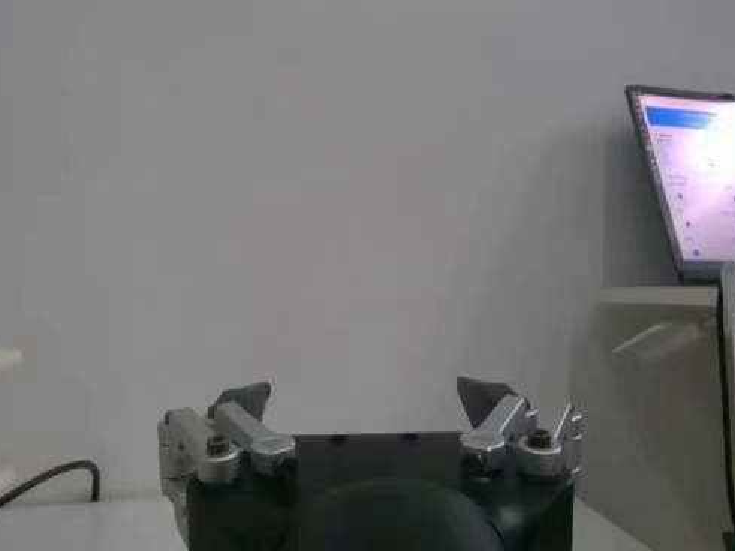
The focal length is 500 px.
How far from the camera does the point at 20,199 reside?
19.31 inches

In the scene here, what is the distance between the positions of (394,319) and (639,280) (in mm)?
338

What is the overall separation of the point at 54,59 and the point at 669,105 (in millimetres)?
710

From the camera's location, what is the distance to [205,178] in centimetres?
53.3

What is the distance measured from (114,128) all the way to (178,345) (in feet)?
0.78

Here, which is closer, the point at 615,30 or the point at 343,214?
the point at 343,214

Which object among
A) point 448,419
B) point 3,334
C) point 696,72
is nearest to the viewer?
point 3,334

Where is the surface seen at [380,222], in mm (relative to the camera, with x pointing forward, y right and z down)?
(578, 15, -61)

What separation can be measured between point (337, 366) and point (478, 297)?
0.622ft

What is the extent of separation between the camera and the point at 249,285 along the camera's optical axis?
1.781 ft

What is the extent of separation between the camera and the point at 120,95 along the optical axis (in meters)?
0.51

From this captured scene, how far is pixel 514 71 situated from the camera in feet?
2.03

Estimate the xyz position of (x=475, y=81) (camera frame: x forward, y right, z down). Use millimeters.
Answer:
(606, 130, -235)

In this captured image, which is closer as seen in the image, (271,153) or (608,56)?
(271,153)

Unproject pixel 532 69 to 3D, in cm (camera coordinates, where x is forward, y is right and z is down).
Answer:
(62.5, 20.5, -25.6)

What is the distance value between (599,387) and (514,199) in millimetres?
266

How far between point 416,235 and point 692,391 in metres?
0.44

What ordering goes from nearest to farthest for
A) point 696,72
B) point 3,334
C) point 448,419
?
1. point 3,334
2. point 448,419
3. point 696,72

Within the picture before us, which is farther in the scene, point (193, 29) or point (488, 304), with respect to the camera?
point (488, 304)

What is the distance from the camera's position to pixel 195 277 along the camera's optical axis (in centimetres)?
53.0

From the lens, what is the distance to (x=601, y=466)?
642 mm

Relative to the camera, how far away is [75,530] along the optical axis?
0.44 m

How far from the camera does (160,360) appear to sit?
521 mm
